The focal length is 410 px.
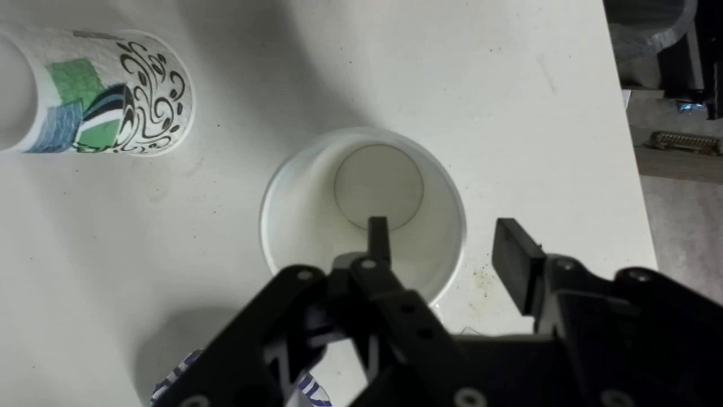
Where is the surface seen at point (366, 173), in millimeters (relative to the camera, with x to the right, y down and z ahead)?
(1, -22, 290)

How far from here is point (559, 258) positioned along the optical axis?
13.0cm

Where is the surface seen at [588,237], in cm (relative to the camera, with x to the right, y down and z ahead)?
(15.6, 2.3, 29.0)

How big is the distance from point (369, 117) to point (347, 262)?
6.52 inches

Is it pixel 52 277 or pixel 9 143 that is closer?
pixel 9 143

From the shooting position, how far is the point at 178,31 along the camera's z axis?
28.7cm

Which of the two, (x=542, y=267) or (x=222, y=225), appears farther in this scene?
(x=222, y=225)

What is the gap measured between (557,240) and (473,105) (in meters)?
0.112

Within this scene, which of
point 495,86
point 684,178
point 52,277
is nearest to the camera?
point 495,86

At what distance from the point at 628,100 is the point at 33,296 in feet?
3.899

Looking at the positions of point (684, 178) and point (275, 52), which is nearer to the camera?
point (275, 52)

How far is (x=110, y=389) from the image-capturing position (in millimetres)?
363

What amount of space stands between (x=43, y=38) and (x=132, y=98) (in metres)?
0.049

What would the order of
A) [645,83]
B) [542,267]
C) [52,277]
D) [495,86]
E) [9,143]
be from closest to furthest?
[542,267] < [9,143] < [495,86] < [52,277] < [645,83]

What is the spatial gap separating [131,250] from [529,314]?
30.6 cm

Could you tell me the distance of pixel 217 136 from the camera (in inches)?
11.86

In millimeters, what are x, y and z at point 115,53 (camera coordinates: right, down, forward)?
(-142, -86, 236)

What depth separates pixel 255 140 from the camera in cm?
29.9

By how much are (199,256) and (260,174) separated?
0.277ft

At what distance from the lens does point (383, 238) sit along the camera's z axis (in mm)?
146

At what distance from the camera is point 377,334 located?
0.100m

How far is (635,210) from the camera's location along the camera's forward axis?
283 millimetres

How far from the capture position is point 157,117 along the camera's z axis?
0.265m
